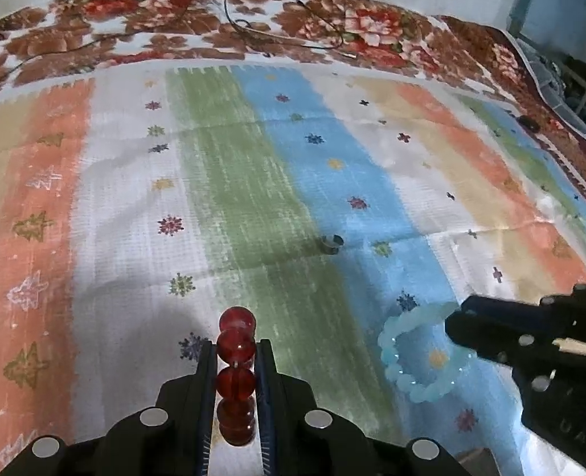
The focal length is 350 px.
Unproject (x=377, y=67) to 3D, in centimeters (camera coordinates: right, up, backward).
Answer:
(19.8, 37.5, -69.5)

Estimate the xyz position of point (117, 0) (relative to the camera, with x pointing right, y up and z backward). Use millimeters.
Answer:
(-409, 624, -657)

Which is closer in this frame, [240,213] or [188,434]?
[188,434]

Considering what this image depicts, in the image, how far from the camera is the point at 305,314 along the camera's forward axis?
0.893 ft

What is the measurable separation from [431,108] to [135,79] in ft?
1.741

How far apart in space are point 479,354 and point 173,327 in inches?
7.90

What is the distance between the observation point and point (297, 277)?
0.959ft

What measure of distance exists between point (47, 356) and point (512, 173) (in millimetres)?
692

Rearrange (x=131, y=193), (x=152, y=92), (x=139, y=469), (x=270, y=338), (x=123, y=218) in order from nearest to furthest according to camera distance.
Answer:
(x=139, y=469)
(x=270, y=338)
(x=123, y=218)
(x=131, y=193)
(x=152, y=92)

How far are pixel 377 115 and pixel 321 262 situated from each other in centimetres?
32.4

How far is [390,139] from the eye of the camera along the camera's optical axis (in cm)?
47.5

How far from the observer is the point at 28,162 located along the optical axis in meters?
0.315

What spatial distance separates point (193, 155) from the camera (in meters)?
0.369

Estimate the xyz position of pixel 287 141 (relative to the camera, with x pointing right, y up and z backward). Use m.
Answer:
(-0.005, 0.118, -0.419)

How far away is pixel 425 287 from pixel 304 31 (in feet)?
2.264

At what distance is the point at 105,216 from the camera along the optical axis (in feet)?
0.945

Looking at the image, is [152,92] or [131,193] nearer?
[131,193]

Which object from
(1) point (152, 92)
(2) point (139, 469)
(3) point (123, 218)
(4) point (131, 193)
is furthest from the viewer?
(1) point (152, 92)

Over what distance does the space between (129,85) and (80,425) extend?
468 mm

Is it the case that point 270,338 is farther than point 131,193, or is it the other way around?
point 131,193

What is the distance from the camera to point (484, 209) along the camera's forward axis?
0.427 meters

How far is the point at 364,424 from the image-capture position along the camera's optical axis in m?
0.222

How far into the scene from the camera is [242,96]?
478 mm
